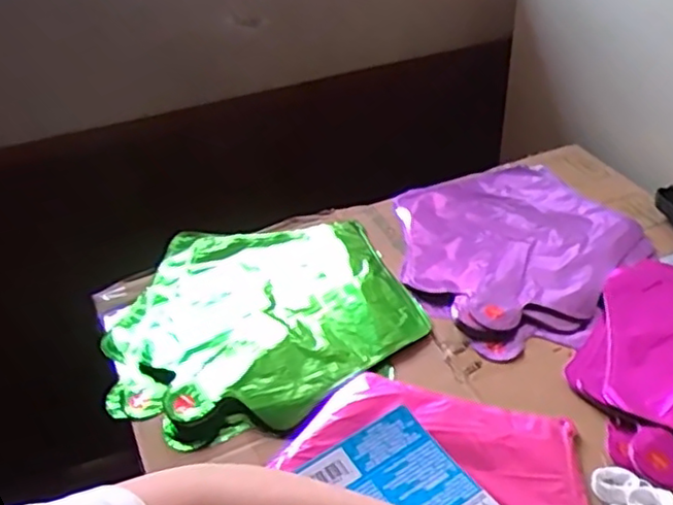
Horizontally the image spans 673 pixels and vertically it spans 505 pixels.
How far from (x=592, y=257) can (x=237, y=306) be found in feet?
1.109

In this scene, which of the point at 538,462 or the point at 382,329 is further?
the point at 382,329

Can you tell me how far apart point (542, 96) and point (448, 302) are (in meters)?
0.648

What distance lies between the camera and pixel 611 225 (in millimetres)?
704

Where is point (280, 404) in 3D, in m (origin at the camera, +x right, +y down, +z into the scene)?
(-0.044, 0.120, 0.546)

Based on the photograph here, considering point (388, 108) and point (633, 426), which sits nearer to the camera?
point (633, 426)

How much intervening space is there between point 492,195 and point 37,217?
709 mm

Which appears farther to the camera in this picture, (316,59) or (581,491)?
(316,59)

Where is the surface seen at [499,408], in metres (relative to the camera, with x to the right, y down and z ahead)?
(0.125, 0.119, 0.530)

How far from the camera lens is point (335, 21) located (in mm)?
1389

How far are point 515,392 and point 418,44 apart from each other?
111.0cm

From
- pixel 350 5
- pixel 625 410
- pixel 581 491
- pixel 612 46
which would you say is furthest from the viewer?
pixel 350 5

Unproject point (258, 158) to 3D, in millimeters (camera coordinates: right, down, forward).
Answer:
(-131, -158, 1161)

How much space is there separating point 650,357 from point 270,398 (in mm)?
309

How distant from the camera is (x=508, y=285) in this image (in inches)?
24.96

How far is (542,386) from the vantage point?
0.550 meters

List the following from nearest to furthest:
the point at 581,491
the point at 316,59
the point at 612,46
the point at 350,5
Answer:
the point at 581,491 < the point at 612,46 < the point at 350,5 < the point at 316,59

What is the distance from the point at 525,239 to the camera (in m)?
0.684

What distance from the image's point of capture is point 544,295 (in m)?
0.619

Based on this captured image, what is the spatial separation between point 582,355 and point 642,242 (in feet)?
0.584

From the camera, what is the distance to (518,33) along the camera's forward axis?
1.077 m

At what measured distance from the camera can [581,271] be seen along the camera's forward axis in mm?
643

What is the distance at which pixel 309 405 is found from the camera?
54.5 cm
